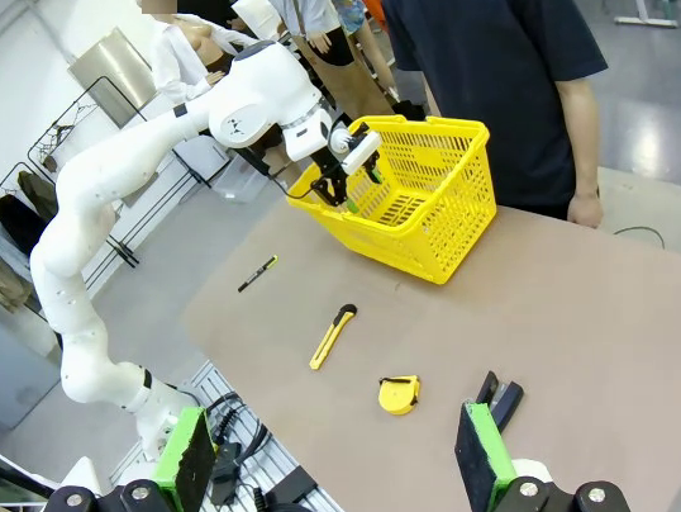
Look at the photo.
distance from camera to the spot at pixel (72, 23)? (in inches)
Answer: 134.6 inches
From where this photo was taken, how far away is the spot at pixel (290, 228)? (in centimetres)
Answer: 119.8 centimetres
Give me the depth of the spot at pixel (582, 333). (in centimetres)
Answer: 59.3 centimetres
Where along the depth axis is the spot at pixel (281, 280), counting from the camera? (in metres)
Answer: 1.071 metres
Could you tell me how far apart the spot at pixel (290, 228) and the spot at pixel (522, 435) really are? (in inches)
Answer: 31.9 inches
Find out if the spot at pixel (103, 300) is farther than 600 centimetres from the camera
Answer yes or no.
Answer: no
